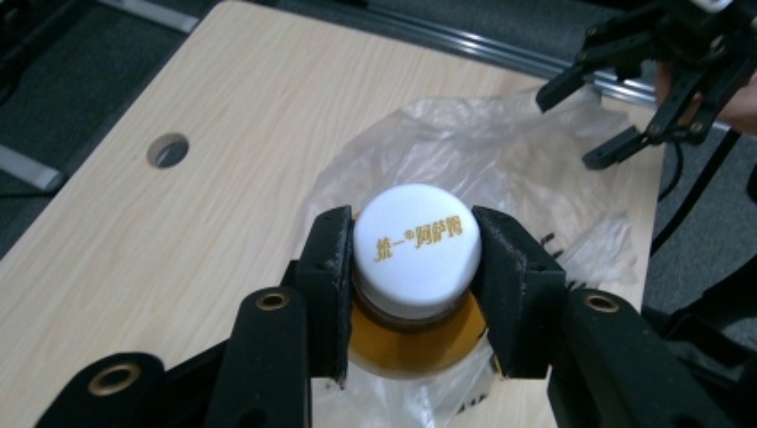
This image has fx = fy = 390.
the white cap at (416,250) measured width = 1 inch
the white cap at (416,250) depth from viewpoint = 4 inches
